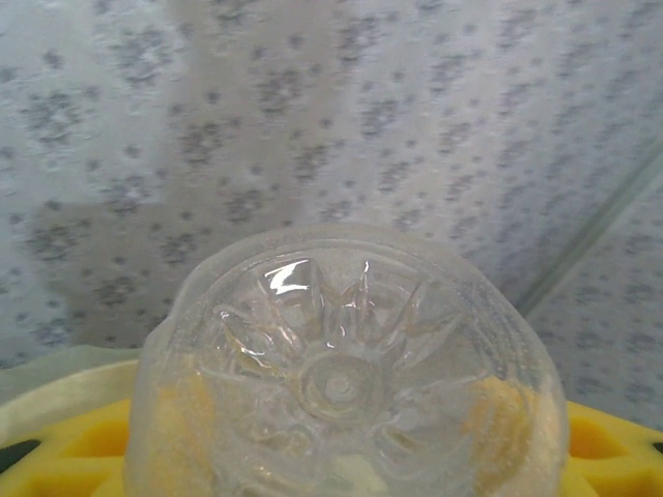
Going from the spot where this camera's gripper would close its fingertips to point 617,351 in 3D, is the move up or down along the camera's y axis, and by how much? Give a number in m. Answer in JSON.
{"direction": "down", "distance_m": 0.151}

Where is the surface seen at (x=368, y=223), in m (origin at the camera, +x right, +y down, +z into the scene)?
(0.042, -0.034, 0.540)

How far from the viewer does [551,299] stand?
838 mm

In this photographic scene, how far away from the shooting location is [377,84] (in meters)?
0.409

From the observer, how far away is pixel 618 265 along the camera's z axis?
733 millimetres

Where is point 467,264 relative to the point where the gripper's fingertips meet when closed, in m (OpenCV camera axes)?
(0.227, -0.008, 0.614)

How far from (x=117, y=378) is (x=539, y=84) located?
0.535 meters

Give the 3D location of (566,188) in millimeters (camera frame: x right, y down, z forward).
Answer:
(382, -100, 670)

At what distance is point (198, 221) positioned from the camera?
17.12 inches

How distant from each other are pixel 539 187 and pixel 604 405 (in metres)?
0.439

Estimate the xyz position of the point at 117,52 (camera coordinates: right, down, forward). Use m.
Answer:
(-0.168, -0.151, 0.308)

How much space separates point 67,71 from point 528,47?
0.454 meters

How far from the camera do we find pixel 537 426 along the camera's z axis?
0.068 metres

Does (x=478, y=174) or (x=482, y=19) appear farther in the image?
(x=478, y=174)

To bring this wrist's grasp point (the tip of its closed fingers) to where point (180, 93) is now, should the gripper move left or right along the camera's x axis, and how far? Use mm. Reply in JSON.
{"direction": "left", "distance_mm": 134}

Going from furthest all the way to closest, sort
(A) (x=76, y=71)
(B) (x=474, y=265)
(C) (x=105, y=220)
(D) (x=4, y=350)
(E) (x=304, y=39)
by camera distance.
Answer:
(B) (x=474, y=265) > (D) (x=4, y=350) > (C) (x=105, y=220) > (E) (x=304, y=39) > (A) (x=76, y=71)

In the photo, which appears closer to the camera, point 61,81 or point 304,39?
point 61,81

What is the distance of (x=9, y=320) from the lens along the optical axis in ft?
1.392

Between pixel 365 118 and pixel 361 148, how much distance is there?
0.036m

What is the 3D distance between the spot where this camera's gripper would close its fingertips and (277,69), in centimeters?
33.7

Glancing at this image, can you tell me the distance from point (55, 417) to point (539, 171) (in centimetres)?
63.8

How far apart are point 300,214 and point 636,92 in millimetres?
514

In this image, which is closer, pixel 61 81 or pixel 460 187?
pixel 61 81

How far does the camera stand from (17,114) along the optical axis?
1.012 feet

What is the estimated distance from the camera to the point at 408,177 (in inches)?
20.22

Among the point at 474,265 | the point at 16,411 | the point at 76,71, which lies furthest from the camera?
the point at 474,265

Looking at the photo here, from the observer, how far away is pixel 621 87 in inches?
21.88
